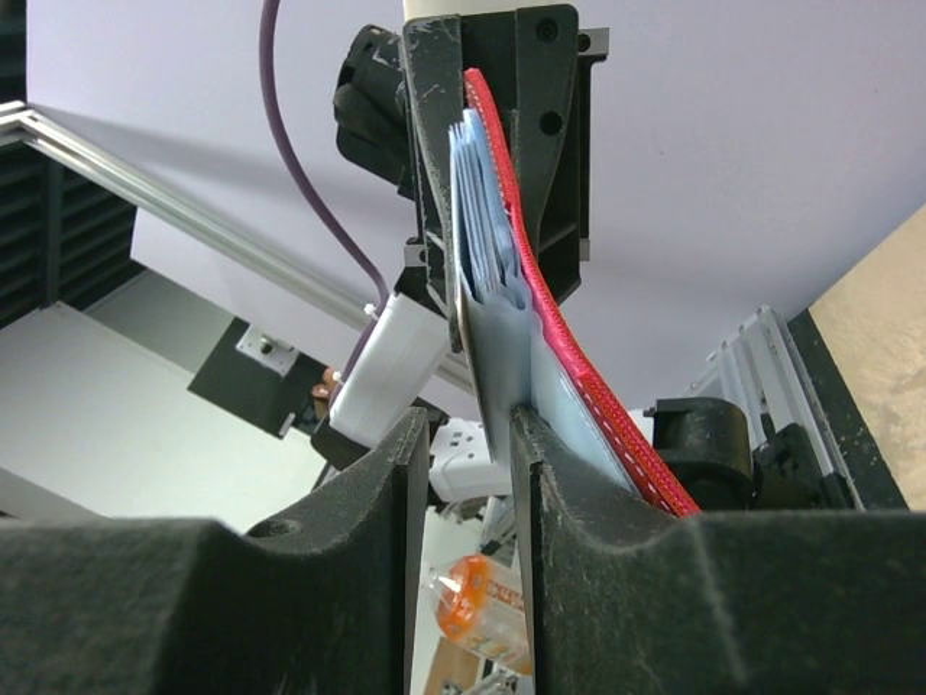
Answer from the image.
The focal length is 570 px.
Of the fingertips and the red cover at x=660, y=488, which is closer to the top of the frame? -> the fingertips
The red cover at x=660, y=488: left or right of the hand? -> right
